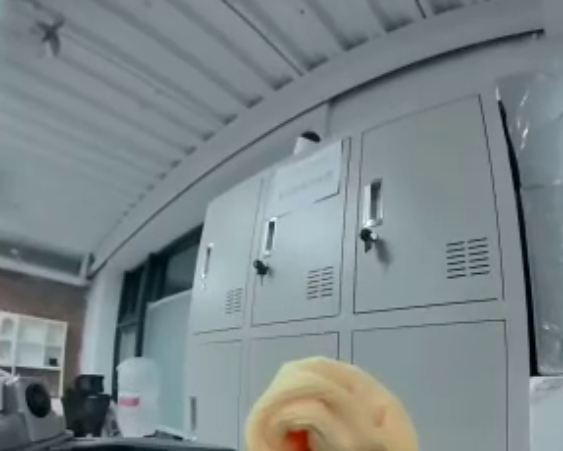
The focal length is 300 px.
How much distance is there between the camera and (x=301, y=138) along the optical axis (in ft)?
2.96

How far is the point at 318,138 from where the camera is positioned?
2.975 ft

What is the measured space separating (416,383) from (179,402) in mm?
2568

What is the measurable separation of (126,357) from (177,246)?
1657 millimetres

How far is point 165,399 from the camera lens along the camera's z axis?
2537mm

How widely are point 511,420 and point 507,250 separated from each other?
0.25 meters

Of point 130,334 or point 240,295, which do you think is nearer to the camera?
point 240,295

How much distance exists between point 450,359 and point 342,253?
0.965 feet

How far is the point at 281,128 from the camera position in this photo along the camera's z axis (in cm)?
195.7

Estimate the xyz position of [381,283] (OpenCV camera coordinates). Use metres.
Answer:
(0.167, 0.094, 0.487)

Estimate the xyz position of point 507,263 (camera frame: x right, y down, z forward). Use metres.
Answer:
(0.313, 0.034, 0.345)

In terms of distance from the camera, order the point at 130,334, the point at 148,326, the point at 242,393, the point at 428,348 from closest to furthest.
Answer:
the point at 428,348
the point at 242,393
the point at 148,326
the point at 130,334

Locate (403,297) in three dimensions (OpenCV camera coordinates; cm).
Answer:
(19.2, 10.9, 44.5)

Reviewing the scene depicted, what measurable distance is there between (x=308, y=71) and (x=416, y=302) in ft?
5.63

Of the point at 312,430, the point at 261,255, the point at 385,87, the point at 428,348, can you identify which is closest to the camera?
the point at 312,430

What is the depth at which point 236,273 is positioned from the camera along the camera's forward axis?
0.83 m

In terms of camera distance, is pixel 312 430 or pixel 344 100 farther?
pixel 344 100

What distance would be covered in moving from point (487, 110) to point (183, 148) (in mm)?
2393

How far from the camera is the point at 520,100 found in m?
0.52

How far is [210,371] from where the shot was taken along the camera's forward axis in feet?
2.53

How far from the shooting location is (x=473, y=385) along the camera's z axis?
0.30 metres

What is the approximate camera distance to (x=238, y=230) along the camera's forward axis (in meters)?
0.90

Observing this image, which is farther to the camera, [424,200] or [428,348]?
[424,200]
